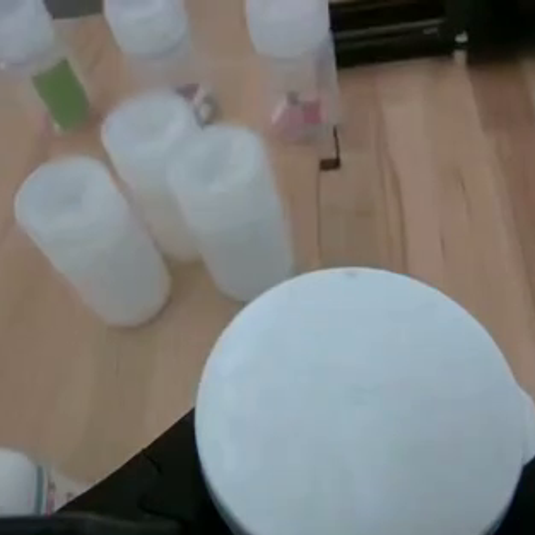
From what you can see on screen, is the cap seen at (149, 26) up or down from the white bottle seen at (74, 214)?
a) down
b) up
b
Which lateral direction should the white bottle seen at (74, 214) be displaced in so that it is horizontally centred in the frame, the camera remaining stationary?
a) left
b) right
b
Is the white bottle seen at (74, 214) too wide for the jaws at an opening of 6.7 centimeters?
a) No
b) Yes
a
